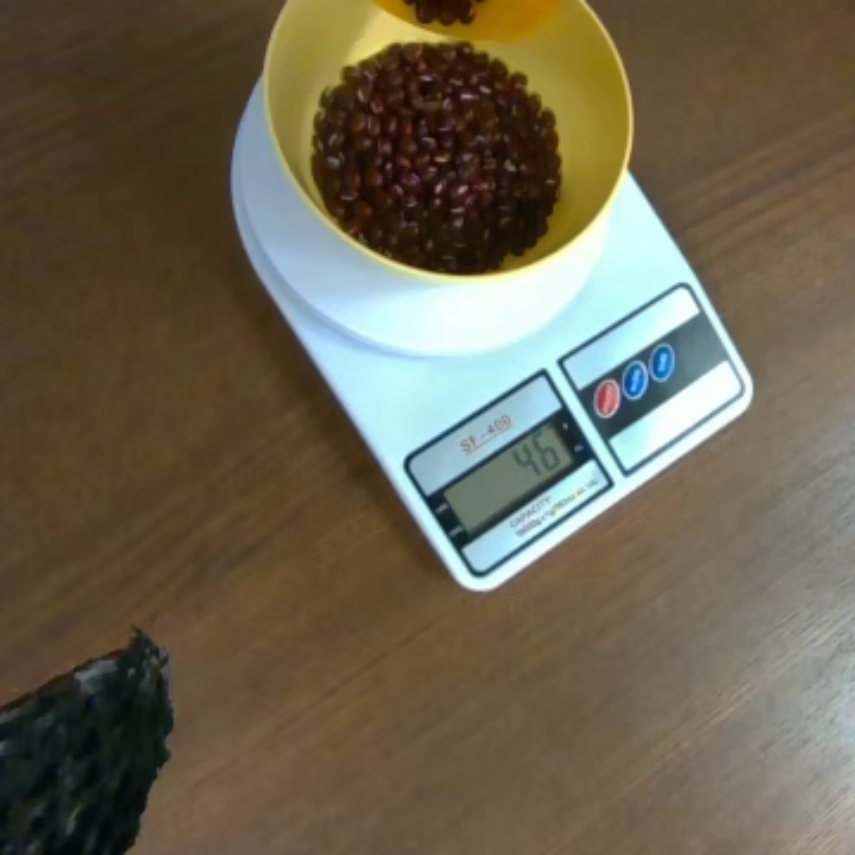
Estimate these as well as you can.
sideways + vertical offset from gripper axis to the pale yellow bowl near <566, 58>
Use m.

right by 0.010 metres, up by 0.070 metres

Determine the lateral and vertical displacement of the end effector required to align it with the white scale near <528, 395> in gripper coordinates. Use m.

left by 0.004 metres, down by 0.051 metres

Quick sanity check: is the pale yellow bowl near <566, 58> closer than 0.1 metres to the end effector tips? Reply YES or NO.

NO

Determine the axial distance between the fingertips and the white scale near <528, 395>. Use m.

0.212 metres

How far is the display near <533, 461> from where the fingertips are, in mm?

214 millimetres

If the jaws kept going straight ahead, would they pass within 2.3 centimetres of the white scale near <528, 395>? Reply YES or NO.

NO

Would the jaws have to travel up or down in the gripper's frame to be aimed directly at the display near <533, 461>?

down

